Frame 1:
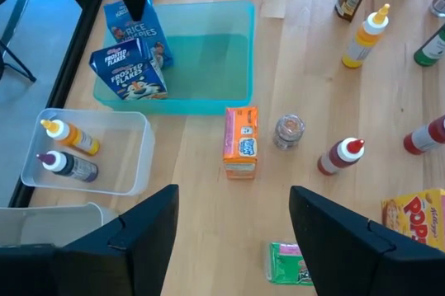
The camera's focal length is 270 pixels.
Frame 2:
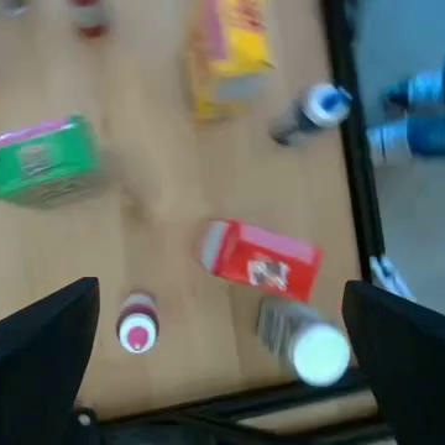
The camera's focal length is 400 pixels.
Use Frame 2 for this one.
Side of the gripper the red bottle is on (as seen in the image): left
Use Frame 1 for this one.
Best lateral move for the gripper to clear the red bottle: left.
